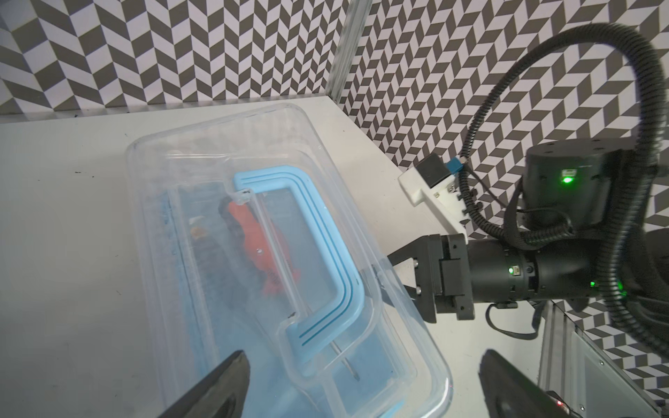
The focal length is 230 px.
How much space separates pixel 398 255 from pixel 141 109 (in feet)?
1.523

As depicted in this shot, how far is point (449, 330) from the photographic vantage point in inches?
14.72

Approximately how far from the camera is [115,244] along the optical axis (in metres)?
0.253

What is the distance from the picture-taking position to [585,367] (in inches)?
18.34

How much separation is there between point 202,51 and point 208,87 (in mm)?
58

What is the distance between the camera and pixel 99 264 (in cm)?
23.7

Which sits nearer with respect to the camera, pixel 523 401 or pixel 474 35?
pixel 523 401

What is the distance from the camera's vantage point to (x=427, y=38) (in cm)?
50.9

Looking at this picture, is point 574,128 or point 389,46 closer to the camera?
point 574,128

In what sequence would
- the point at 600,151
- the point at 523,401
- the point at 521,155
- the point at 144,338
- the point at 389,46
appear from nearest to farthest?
the point at 523,401
the point at 600,151
the point at 144,338
the point at 521,155
the point at 389,46

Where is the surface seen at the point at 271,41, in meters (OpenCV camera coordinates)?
(-0.150, -0.332, 0.473)

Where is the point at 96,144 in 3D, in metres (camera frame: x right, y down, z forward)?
(-0.336, -0.091, 0.313)

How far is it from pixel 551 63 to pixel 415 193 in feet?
1.393

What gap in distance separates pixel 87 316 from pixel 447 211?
0.337 meters

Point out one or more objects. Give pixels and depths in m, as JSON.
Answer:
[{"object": "blue handle", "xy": [325, 253], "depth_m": 0.174}]

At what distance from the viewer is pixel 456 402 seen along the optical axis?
310 millimetres

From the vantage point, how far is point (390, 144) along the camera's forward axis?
2.139ft

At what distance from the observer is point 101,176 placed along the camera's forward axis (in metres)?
0.290
